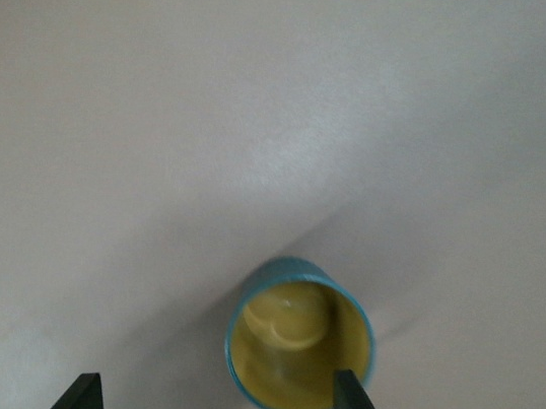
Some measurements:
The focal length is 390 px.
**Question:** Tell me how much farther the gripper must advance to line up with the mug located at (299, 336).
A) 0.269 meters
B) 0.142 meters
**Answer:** B) 0.142 meters

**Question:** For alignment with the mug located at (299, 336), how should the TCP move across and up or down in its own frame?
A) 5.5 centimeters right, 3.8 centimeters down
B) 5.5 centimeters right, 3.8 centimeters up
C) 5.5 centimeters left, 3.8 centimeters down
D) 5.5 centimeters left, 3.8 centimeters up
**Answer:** A) 5.5 centimeters right, 3.8 centimeters down

